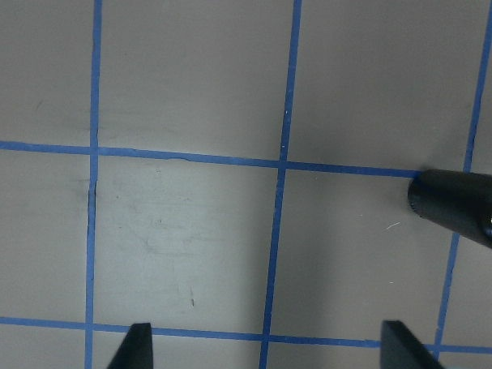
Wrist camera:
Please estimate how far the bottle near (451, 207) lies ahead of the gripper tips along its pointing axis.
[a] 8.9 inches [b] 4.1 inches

a

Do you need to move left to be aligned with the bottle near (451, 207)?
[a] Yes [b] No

b

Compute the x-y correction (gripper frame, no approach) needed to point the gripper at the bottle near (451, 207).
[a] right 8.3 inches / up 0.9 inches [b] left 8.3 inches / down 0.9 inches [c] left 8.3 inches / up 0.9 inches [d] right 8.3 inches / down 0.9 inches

a

